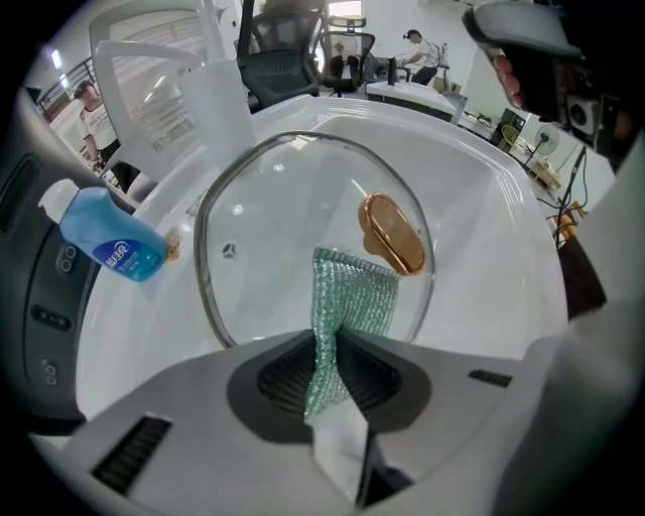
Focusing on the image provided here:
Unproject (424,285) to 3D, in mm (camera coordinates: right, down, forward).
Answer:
(166, 45, 217)

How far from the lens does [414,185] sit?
24.0cm

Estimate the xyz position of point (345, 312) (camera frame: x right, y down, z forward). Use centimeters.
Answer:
(1.8, 4.3, 11.4)

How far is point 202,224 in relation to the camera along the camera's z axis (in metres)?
0.112

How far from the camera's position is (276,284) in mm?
229

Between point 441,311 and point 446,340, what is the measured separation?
4.3cm

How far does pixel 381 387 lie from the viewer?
0.206 feet

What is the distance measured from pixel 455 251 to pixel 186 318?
1.239 ft

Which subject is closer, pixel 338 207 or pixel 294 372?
pixel 294 372

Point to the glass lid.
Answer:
[267,227]

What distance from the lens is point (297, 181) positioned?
0.687 feet

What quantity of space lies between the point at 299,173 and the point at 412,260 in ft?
0.608

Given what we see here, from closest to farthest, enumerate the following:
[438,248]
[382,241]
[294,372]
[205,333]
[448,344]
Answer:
[294,372]
[382,241]
[205,333]
[448,344]
[438,248]

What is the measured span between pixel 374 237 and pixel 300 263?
169mm

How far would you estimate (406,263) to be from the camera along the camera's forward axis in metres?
0.107

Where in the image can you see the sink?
(489,237)

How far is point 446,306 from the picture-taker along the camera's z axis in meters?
0.189

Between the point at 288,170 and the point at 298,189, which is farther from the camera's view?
the point at 298,189

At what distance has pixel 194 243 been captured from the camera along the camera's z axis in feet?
0.352
